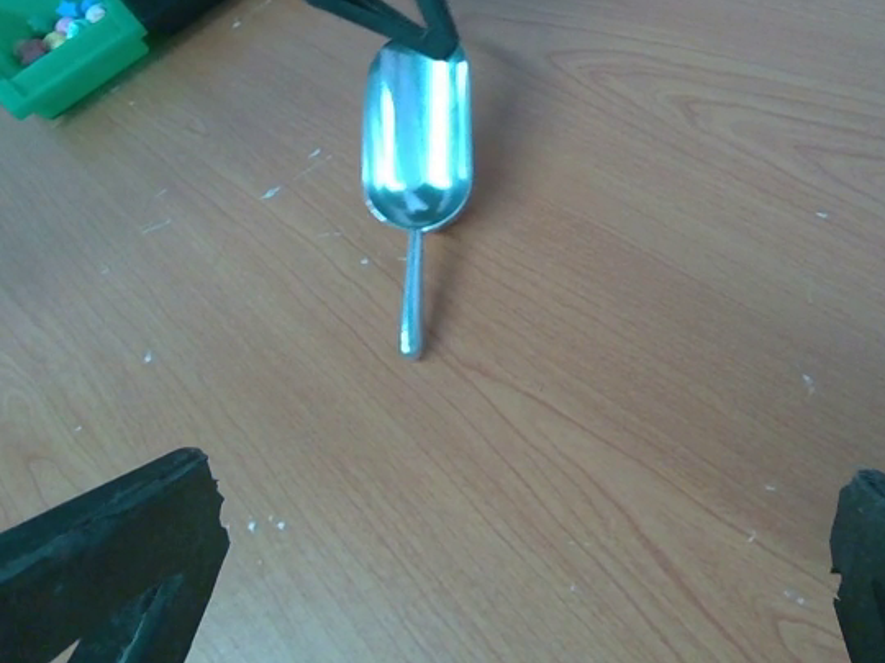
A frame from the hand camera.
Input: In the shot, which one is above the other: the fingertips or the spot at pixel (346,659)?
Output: the fingertips
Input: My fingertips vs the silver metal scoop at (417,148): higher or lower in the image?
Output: lower
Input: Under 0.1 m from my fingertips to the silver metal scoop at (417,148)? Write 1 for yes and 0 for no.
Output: 0
